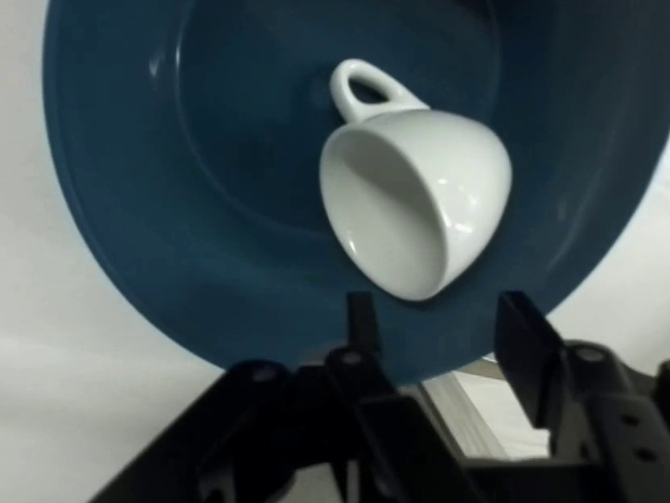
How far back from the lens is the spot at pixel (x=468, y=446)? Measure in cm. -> About 20.8 centimeters
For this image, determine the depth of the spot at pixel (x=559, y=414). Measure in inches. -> About 5.0 inches
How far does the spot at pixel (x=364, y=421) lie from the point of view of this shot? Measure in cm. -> About 9.6 centimeters
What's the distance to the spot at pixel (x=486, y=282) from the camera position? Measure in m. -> About 0.220 meters
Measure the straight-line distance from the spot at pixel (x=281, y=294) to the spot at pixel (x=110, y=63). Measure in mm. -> About 95 millimeters
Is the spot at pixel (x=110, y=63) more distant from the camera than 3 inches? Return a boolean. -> True
